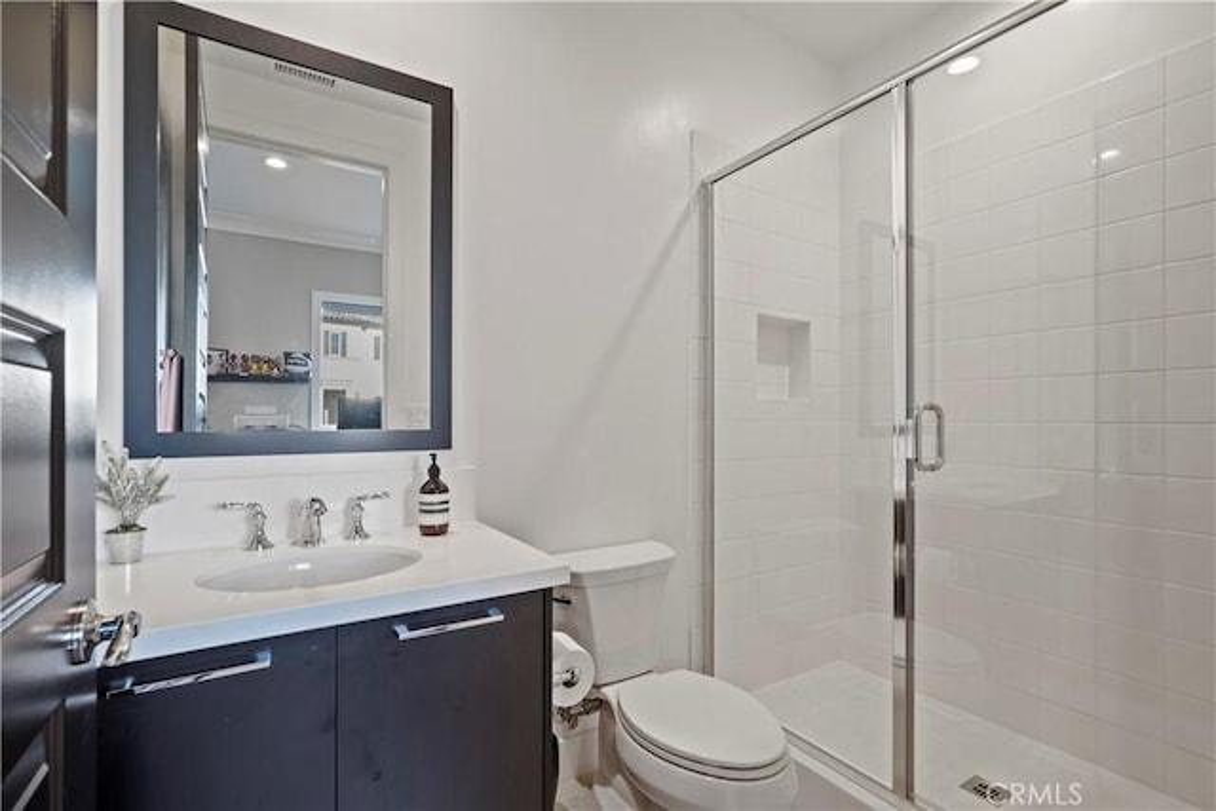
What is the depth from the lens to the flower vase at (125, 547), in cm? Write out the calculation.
Edge pixels: (105, 543), (144, 543)
True size across the line of sight ~ 7.8 cm
Apparent size = 144 - 105 = 39 px
Focal length ~ 610 px
Depth = focal length * true size / apparent size = 610 * 7.8 / 39 = 122.0 cm
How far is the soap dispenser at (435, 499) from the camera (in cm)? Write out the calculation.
Edge pixels: (433, 452), (433, 536)
True size across the line of sight ~ 20.2 cm
Apparent size = 536 - 452 = 84 px
Depth = focal length * true size / apparent size = 610 * 20.2 / 84 = 146.7 cm
